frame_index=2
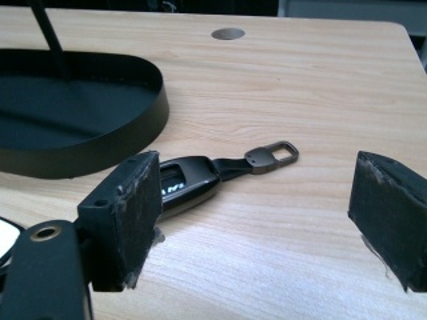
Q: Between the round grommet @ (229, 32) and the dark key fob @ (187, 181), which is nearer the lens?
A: the dark key fob
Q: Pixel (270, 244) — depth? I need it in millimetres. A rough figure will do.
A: ~171 mm
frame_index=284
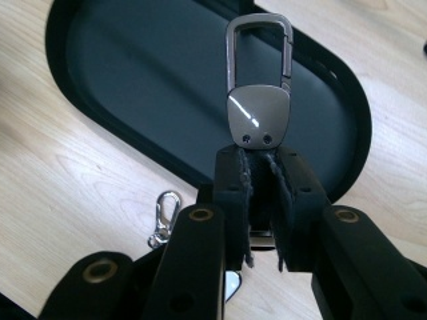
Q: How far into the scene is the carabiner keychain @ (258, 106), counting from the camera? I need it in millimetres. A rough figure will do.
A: ~91 mm
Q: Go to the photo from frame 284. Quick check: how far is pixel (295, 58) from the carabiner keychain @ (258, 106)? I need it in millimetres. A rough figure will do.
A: ~193 mm
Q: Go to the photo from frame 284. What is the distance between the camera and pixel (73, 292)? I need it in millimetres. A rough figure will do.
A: ~54 mm
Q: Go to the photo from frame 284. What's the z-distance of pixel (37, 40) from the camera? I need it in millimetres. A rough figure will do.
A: ~287 mm
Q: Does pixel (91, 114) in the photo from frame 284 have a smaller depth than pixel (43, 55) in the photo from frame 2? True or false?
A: true
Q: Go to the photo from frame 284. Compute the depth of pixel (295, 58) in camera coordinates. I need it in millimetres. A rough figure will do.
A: ~258 mm
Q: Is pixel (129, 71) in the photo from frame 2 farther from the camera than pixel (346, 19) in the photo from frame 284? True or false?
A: true
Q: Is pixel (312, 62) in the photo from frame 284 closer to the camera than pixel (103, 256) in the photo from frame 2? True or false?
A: false
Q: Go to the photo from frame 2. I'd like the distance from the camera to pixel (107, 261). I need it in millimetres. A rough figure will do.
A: ~72 mm
